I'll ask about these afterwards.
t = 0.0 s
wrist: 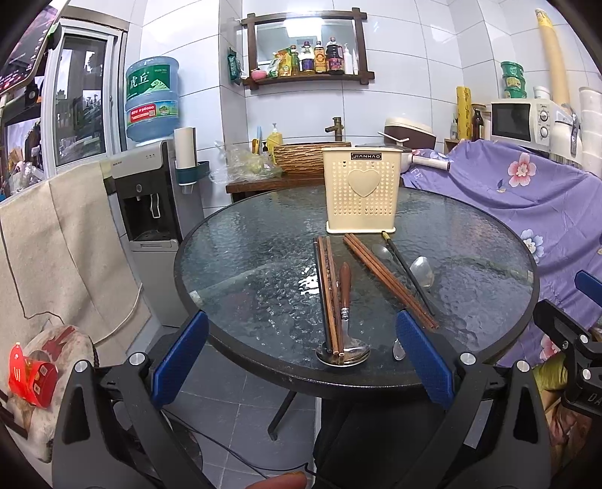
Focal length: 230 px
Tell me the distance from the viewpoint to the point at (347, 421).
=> Approx. 230 mm.
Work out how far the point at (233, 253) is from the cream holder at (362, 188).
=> Approx. 252 mm.
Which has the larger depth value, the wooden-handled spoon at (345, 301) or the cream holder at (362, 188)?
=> The cream holder.
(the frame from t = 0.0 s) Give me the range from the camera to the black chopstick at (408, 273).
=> Approx. 279 mm.
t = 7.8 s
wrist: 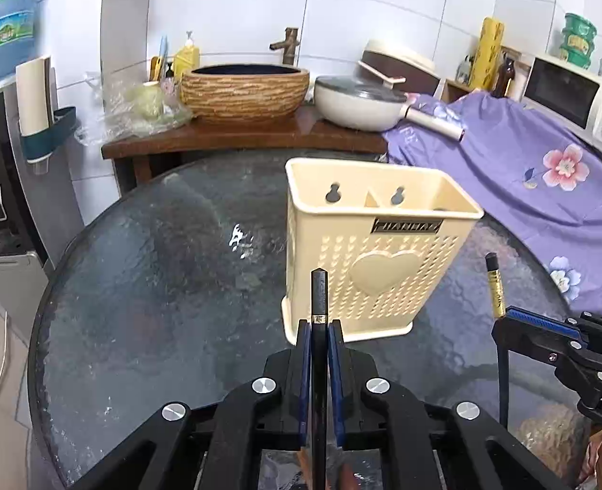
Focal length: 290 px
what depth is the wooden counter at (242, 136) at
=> Approx. 693 mm.
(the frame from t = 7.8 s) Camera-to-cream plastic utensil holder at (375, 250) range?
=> Approx. 198 mm.
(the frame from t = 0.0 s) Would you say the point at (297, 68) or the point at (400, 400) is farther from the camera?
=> The point at (297, 68).
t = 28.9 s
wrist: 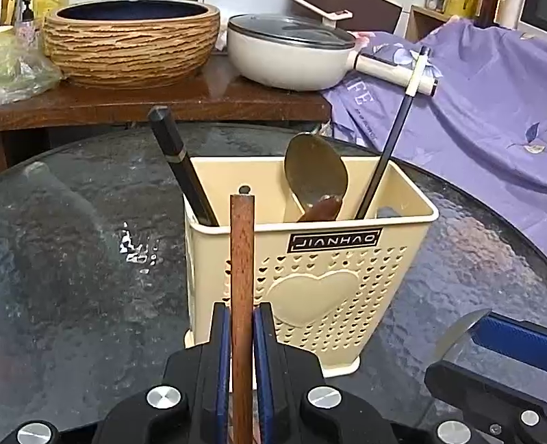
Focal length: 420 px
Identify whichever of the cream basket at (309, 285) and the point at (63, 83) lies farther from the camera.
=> The point at (63, 83).
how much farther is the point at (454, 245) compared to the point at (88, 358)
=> Approx. 199 mm.
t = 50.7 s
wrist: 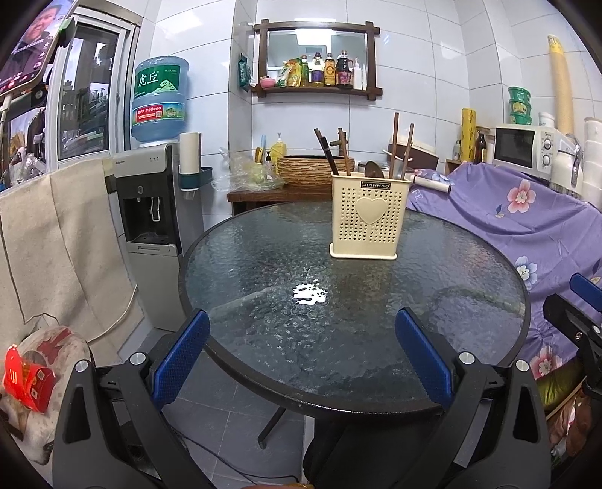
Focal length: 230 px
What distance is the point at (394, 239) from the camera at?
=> Approx. 414 mm.
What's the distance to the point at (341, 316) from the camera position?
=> Approx. 291 mm.
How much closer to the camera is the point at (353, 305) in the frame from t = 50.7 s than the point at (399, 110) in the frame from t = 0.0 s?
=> 868 mm.
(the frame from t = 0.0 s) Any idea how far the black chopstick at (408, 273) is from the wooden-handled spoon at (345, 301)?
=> Approx. 102 mm.
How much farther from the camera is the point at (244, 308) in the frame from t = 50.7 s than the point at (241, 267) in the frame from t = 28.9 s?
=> 191 mm.
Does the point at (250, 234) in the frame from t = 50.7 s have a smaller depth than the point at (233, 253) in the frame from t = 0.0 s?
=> No.
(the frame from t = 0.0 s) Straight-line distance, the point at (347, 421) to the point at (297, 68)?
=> Approx. 1487 mm.
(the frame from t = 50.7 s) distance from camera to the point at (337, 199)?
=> Approx. 393 mm.
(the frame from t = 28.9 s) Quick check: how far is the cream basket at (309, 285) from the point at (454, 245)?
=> Approx. 327 mm.
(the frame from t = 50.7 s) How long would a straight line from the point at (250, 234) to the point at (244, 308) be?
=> Approx. 277 mm.
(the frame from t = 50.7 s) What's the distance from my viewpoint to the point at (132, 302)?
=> Approx. 907 mm.
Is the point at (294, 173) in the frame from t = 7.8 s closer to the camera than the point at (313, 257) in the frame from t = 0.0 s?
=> Yes.
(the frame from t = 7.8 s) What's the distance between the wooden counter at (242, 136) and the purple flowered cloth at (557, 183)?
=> Approx. 906 mm.
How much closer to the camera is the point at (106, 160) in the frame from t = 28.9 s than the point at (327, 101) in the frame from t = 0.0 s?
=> 661 mm.
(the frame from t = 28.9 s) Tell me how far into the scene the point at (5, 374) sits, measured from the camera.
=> Approx. 260 mm.
